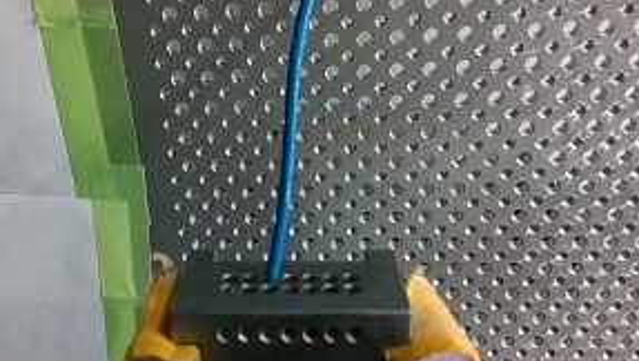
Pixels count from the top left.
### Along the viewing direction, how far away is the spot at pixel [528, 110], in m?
0.430 m

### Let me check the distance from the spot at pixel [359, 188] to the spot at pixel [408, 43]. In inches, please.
3.9 in

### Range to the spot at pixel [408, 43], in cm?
41.7 cm

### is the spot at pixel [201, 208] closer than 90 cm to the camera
yes

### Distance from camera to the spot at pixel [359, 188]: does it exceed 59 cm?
no

